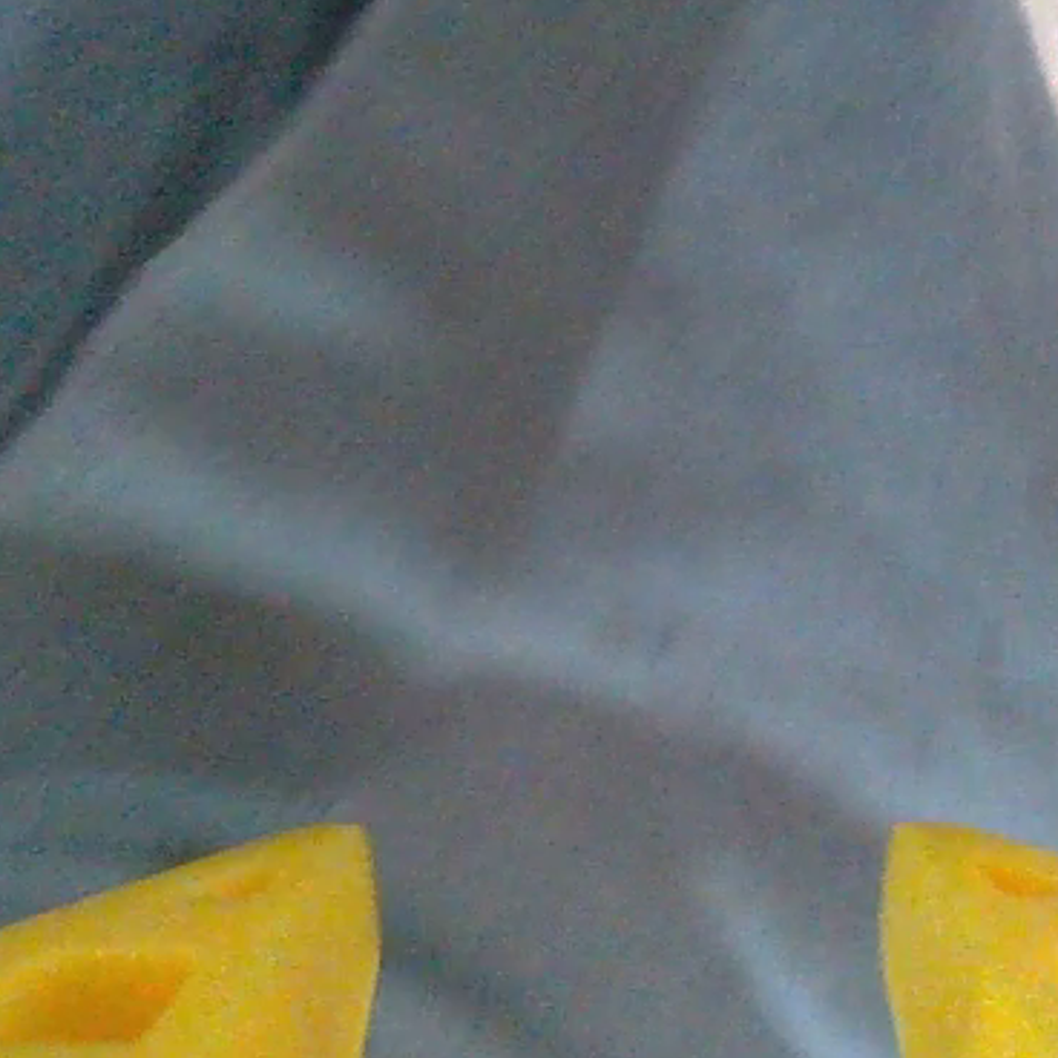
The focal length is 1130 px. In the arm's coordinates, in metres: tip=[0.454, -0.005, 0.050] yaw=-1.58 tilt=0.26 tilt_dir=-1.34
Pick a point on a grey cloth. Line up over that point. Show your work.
Grey cloth: pixel (599, 475)
Going straight down, the gripper lands at: (561, 703)
Gap right in the image ≈ 0.005 m
Gap up in the image ≈ 0.026 m
Image right, in the arm's axes = (cos(yaw), sin(yaw)) = (cos(-1.58), sin(-1.58)) = (-0.009, -1.000)
Image up, in the arm's axes = (-sin(yaw), cos(yaw)) = (1.000, -0.009)
Move = gap right · image right + gap up · image up = 0.005 · (-0.009, -1.000) + 0.026 · (1.000, -0.009) = (0.026, -0.005) m
New position = tip + move = (0.454, -0.005) + (0.026, -0.005) = (0.480, -0.010) m
Distance to move = √(0.026² + (-0.005)²) = 0.026 m
Lined up to begin with (within 0.02 m)? 0.026 ≥ 0.02, so no
